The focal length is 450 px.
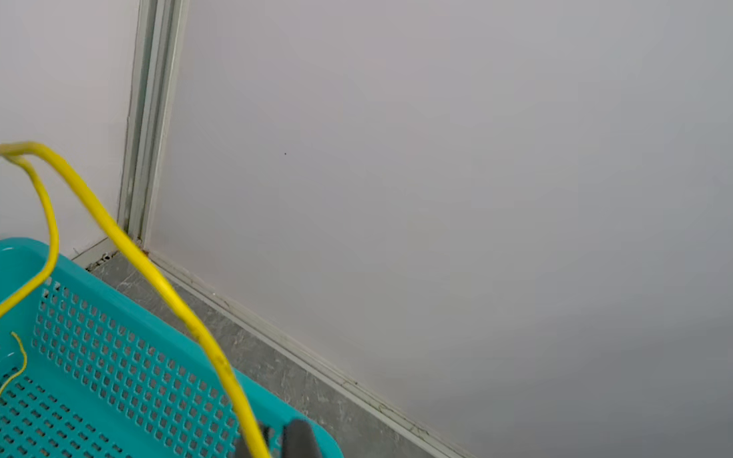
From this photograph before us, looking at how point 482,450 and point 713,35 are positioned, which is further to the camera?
point 482,450

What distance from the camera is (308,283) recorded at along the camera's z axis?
544mm

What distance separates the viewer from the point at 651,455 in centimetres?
53.0

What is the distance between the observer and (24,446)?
0.328 metres

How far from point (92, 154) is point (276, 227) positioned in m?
0.237

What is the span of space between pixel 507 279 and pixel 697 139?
0.176 m

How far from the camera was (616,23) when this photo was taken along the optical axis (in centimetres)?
37.8

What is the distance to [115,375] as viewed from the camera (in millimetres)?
362

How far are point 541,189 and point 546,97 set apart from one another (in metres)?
0.076

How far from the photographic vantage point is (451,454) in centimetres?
53.5

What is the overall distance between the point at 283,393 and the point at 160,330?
180 millimetres

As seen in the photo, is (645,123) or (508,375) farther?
(508,375)

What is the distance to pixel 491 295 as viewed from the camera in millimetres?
493

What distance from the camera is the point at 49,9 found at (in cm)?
34.4

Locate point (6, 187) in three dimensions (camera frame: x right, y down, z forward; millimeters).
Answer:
(-357, -37, 380)

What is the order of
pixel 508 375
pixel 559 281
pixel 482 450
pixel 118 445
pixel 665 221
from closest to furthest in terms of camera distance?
pixel 118 445 < pixel 665 221 < pixel 559 281 < pixel 508 375 < pixel 482 450

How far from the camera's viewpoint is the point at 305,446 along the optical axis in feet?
0.283

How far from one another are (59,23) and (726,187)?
0.571m

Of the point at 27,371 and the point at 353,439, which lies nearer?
the point at 27,371

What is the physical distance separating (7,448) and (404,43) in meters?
0.464

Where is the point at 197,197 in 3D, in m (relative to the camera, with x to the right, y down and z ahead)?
(-0.213, -0.038, 0.535)

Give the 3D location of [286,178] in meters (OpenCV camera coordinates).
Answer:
(-0.092, -0.053, 0.494)

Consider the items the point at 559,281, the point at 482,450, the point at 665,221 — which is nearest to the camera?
the point at 665,221
